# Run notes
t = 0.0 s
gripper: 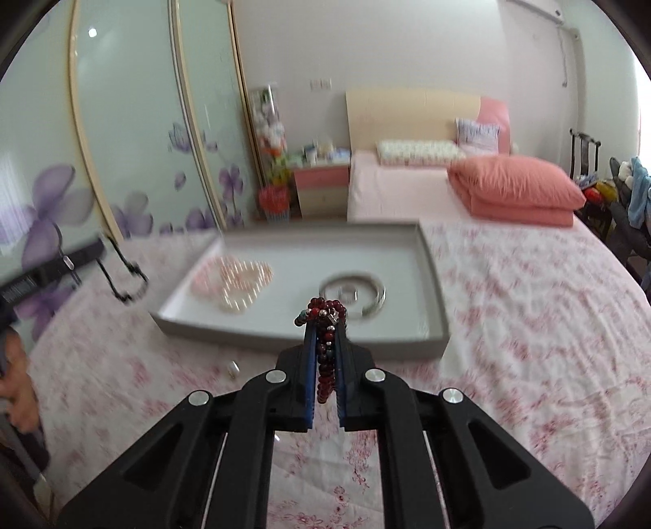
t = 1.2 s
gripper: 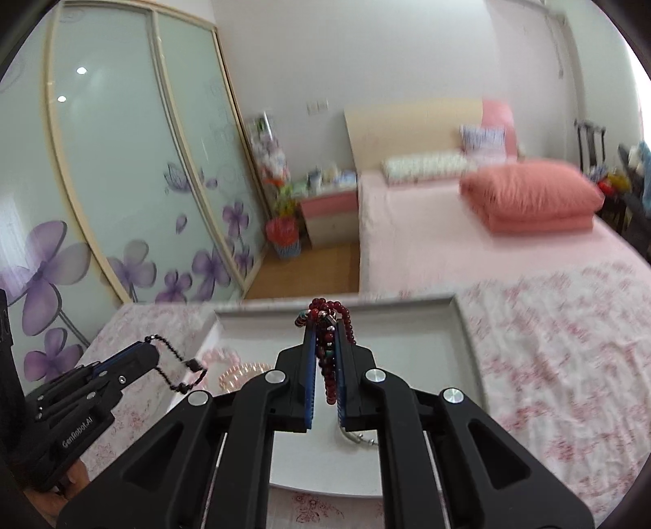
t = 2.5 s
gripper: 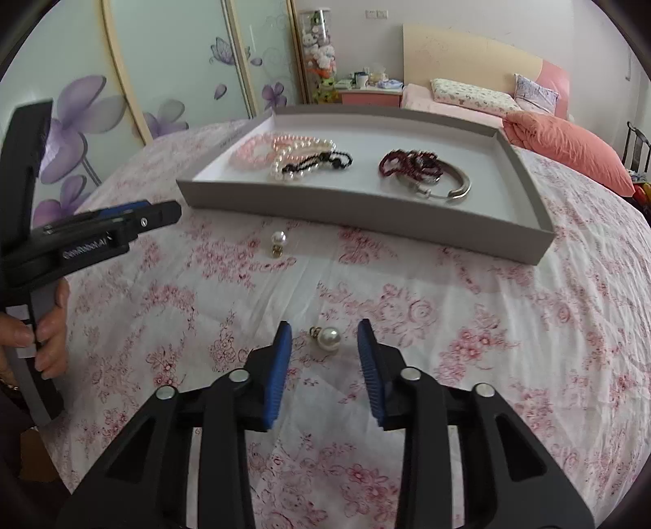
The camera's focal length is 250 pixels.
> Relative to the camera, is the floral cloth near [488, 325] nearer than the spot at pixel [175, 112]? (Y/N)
Y
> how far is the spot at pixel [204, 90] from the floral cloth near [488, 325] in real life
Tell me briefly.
Close to 146.6 centimeters.
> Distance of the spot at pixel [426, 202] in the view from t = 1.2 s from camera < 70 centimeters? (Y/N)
N
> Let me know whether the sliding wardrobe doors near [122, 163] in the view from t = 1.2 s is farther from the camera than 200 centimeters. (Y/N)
N
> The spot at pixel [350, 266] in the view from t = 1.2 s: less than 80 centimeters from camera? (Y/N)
N
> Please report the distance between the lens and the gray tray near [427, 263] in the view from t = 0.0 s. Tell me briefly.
Approximately 29.1 centimeters.
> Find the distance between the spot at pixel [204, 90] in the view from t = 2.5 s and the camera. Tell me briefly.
96.8 centimeters from the camera.
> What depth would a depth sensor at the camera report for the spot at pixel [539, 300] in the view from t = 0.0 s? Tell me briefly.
Its depth is about 23.3 centimeters.
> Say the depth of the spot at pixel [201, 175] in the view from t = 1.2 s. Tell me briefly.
141.2 centimeters or so.
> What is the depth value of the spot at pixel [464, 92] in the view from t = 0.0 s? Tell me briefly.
157.3 centimeters, roughly.
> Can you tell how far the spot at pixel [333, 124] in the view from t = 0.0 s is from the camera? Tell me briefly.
Depth: 197.4 centimeters.
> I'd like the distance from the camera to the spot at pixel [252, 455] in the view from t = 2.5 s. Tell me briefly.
9.6 centimeters or so.
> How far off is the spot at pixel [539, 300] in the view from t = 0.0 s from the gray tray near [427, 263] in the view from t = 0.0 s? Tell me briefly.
I'd say 16.8 centimeters.
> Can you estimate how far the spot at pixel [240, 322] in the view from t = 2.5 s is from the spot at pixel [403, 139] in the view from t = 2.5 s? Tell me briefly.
27.9 centimeters or so.
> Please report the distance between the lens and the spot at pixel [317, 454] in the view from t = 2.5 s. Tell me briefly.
Close to 9.6 centimeters.
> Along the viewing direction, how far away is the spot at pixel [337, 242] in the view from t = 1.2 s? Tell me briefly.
205.8 centimeters or so.
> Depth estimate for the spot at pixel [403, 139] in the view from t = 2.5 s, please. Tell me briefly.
Depth: 27.8 centimeters.
